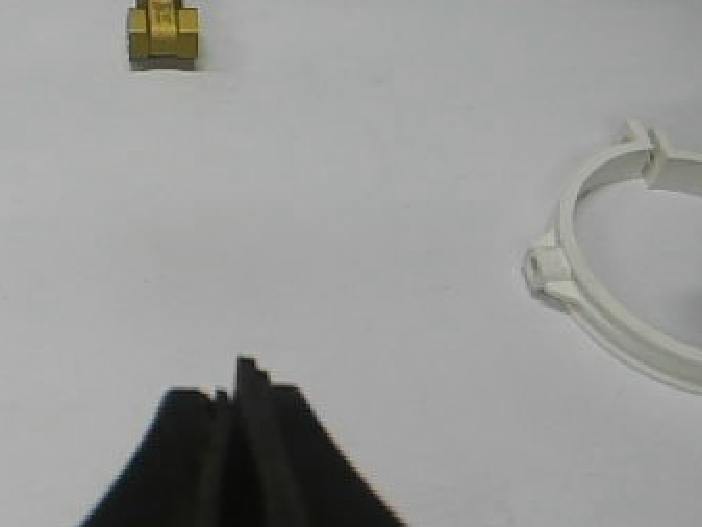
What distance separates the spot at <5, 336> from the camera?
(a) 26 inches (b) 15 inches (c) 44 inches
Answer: (b)
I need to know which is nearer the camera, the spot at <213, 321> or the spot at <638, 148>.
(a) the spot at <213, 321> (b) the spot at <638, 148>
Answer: (a)
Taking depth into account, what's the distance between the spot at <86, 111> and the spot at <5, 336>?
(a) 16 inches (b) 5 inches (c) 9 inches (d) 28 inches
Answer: (b)
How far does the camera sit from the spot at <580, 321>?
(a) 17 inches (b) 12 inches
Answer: (a)
